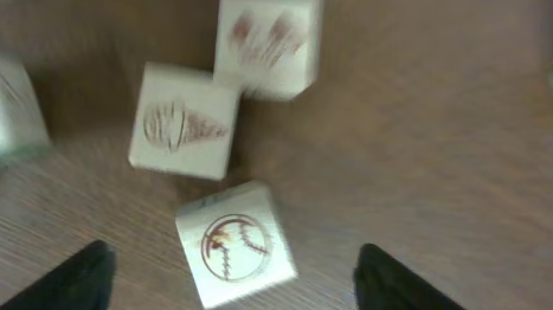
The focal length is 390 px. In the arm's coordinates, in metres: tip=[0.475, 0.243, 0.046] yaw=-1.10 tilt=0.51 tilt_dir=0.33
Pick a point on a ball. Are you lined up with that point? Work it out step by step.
Ball: pixel (235, 245)
Where the gripper would land: (226, 242)
Error right in the image ≈ 0.003 m
Error up in the image ≈ 0.000 m
Image right, in the arm's axes = (cos(yaw), sin(yaw)) = (cos(-1.10), sin(-1.10)) = (0.454, -0.891)
Image up, in the arm's axes = (-sin(yaw), cos(yaw)) = (0.891, 0.454)
Move = error right × image right + error up × image up = 0.003 × (0.454, -0.891) + 0.000 × (0.891, 0.454) = (0.001, -0.003) m
New position = tip + move = (0.475, 0.243) + (0.001, -0.003) = (0.476, 0.240) m
Distance to move = √(0.001² + (-0.003)²) = 0.003 m
Lined up (within 0.02 m)? 0.003 < 0.02, so yes
